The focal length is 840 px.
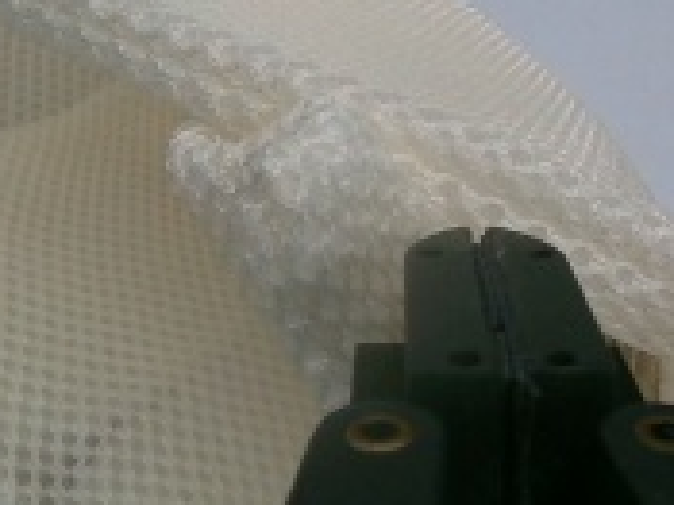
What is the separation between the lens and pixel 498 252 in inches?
4.20

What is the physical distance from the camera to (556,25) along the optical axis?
33.8 cm

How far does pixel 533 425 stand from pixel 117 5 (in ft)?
0.313

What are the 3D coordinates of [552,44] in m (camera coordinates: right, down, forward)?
(0.088, -0.084, 0.332)

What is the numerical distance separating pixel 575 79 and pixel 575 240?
210 millimetres

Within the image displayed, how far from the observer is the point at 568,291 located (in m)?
0.092

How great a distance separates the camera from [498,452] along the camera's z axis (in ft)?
0.260

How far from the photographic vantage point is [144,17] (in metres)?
0.134

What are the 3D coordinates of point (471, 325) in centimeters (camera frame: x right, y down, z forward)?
(1.4, 0.8, 8.6)

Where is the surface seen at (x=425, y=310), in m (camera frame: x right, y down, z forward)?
(0.010, 0.006, 0.090)

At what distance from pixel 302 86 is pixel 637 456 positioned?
0.085 meters

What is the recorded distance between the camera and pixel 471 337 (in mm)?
84

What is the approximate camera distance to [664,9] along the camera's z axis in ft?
1.230

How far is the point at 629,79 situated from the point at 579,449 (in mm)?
296

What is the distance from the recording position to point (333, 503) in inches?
2.53

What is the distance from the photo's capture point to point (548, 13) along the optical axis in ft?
1.113

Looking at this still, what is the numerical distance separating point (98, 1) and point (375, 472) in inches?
3.83
